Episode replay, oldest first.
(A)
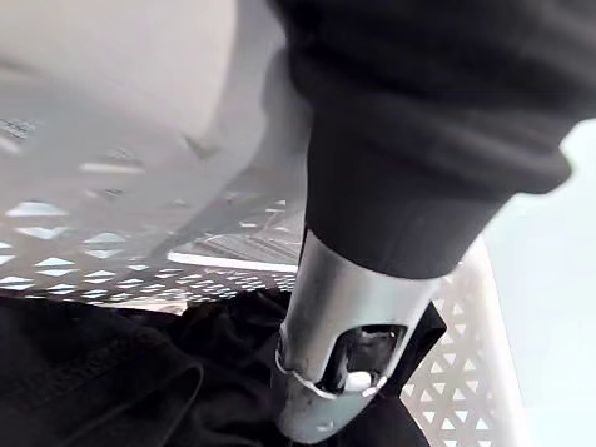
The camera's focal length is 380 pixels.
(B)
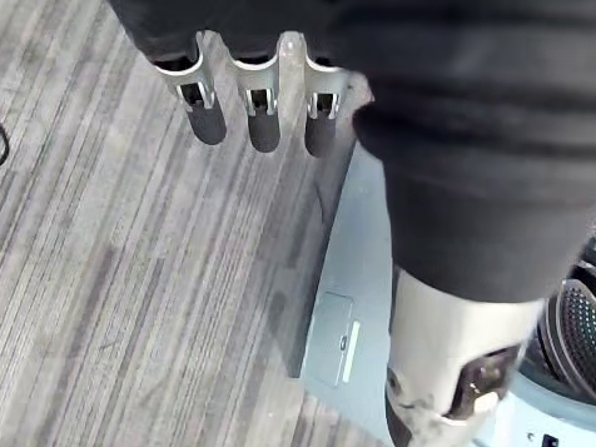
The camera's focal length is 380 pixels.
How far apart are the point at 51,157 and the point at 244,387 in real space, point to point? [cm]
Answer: 42.4 cm.
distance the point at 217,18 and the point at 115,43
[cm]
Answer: 51.9 cm.
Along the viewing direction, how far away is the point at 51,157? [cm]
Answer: 45.9 cm.
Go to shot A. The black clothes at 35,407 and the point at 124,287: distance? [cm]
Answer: 4.1 cm.
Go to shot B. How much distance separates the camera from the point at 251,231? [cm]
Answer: 58.9 cm.
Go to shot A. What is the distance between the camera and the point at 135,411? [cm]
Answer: 11.8 cm.
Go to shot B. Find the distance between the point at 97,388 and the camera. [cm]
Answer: 48.7 cm.
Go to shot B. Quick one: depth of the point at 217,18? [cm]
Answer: 6.5 cm.
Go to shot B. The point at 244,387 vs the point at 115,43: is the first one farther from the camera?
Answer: Yes.
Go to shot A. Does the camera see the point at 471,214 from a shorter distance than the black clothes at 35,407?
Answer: Yes.
